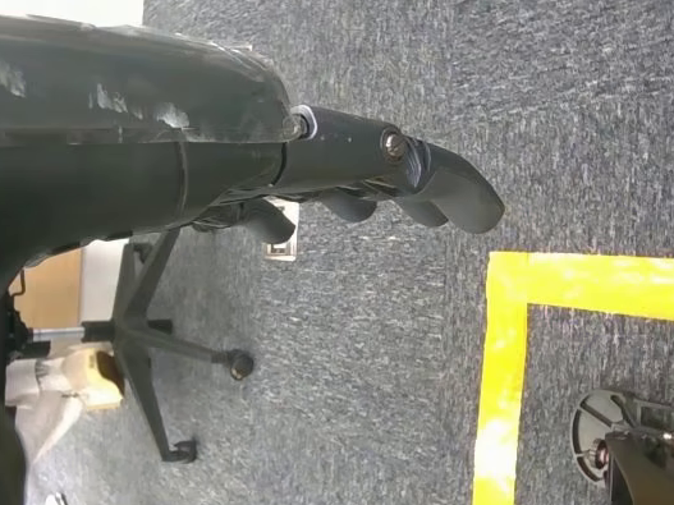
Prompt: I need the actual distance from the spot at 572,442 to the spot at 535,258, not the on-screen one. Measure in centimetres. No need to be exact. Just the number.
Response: 17

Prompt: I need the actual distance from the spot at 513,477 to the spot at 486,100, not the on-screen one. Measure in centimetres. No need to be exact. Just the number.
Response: 38

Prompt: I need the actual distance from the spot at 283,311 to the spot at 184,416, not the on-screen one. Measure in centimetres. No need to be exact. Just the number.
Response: 35

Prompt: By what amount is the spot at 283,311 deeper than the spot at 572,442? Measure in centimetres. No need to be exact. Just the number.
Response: 31

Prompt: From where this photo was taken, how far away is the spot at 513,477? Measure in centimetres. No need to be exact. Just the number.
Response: 53

